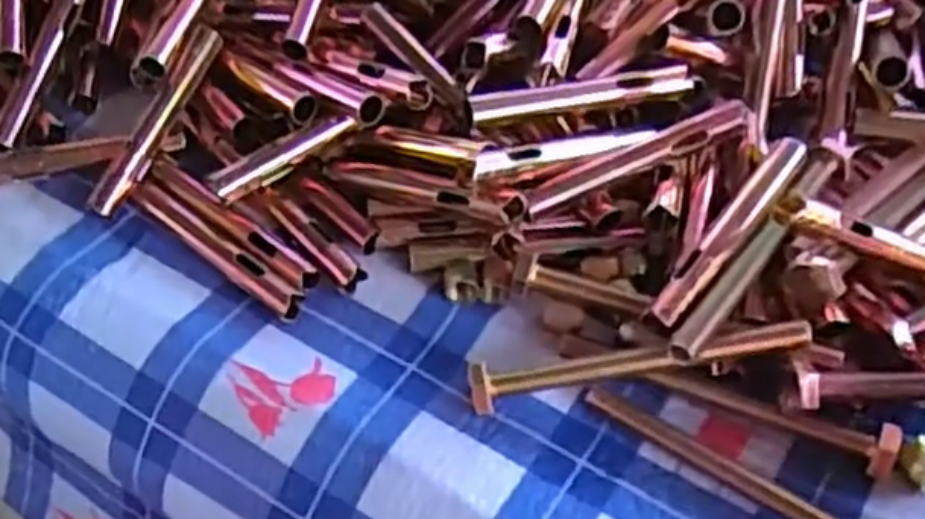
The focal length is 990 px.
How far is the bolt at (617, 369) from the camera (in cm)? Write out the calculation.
Endpoints: (468, 389), (808, 343)
Real size ≈ 10.8 cm
Size in the image = √((808 - 468)² + (389 - 343)²) = 343 px
Depth = focal length × real size / size in the image = 990 × 10.8 / 343 = 31.2 cm
